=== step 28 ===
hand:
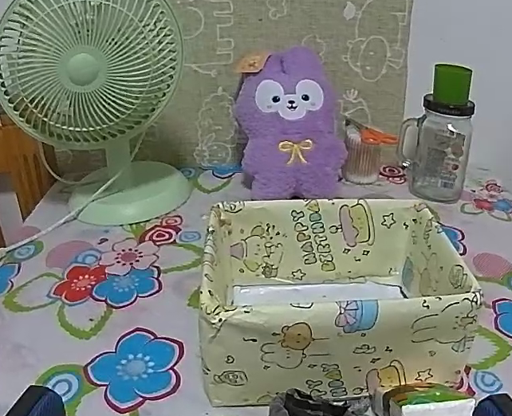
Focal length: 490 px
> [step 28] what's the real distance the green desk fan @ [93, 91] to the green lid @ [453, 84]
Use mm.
446 mm
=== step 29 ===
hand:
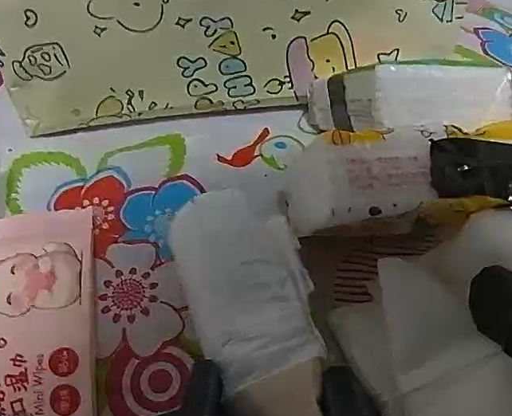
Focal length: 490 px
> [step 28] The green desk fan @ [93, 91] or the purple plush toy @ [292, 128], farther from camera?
The purple plush toy
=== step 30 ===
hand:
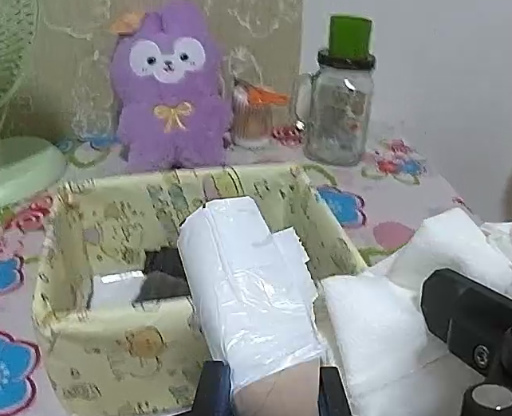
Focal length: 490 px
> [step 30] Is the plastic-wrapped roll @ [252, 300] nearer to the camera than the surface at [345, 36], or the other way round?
The plastic-wrapped roll @ [252, 300]
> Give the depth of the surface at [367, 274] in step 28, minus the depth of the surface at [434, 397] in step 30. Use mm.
363 mm
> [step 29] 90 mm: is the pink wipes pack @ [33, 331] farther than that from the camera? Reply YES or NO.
YES
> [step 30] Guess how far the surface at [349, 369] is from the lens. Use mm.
119 mm
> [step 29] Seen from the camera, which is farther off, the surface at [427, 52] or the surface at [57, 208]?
The surface at [427, 52]
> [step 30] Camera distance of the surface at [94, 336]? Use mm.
244 mm
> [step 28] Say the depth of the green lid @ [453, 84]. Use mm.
600 mm
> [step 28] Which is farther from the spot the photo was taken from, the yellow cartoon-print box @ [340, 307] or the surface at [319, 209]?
The surface at [319, 209]
